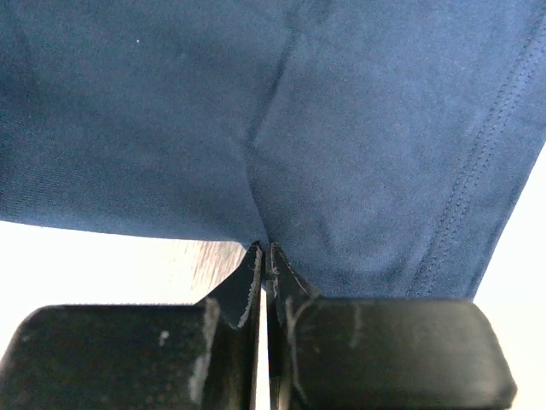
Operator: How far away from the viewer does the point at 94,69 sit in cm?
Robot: Roughly 14.7 cm.
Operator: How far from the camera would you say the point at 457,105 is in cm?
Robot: I'd say 14.2 cm.
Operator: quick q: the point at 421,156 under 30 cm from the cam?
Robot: yes
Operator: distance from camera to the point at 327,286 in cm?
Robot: That's 15.1 cm.
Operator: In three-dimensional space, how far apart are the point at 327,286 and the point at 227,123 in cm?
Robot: They're about 8.6 cm apart.
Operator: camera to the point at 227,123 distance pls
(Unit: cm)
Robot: Its depth is about 14.9 cm.
